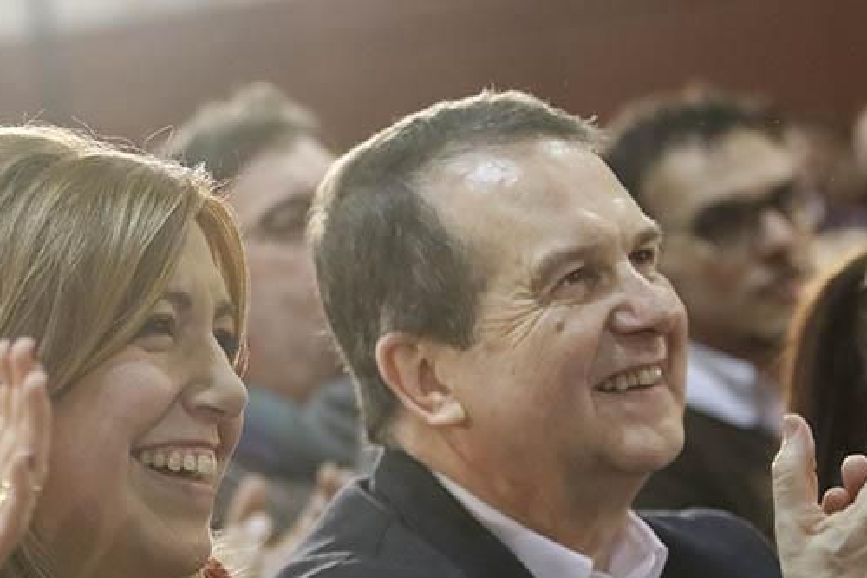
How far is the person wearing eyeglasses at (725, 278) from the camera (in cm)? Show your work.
Edge pixels: (711, 90), (756, 528)
Physical span ≈ 25.0 cm
Span in the image = √((756 - 711)² + (528 - 90)²) = 440 px
Focal length ≈ 5690 px
Distance from the camera = focal length · physical span / span in the image = 5690 · 25.0 / 440 = 323.3 cm
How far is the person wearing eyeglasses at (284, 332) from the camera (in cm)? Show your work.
Edge pixels: (232, 94), (302, 512)
Physical span ≈ 26.0 cm
Span in the image = √((302 - 232)² + (512 - 94)²) = 424 px
Distance from the camera = focal length · physical span / span in the image = 5690 · 26.0 / 424 = 348.9 cm
